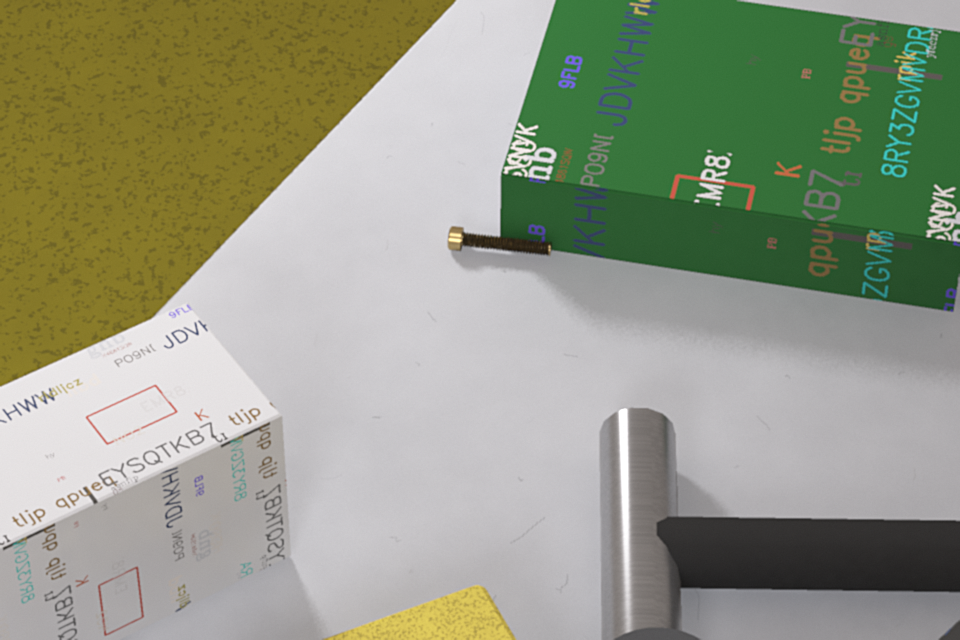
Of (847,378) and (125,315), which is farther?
(125,315)

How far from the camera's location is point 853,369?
3.881 ft

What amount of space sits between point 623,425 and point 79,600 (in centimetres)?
20.1

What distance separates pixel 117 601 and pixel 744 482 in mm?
228

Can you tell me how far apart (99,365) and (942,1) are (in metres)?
0.43

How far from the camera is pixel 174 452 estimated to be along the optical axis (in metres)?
1.06

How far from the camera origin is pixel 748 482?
1144 millimetres

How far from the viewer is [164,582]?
108.8 centimetres

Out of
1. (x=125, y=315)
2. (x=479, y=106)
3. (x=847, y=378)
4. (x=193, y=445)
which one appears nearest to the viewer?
(x=193, y=445)

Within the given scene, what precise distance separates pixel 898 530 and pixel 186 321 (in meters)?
0.25

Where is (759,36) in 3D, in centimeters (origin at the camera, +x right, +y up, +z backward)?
(10.9, 11.1, -125.9)

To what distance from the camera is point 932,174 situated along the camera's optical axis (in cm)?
120.4

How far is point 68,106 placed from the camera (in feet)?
8.27

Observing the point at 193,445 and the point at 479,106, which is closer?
the point at 193,445

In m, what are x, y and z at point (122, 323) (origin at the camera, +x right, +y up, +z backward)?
(-0.261, -0.003, -2.355)

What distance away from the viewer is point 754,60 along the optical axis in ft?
4.10

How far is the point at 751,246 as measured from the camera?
1202 millimetres

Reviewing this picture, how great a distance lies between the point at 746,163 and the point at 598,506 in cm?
15.5

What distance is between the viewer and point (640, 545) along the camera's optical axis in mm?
1089

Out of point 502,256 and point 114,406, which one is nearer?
point 114,406

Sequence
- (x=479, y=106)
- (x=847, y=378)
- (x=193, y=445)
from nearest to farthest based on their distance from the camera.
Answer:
(x=193, y=445)
(x=847, y=378)
(x=479, y=106)

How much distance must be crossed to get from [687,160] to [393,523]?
0.19 meters

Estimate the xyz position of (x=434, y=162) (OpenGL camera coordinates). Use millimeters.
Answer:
(-18, 62, -1261)
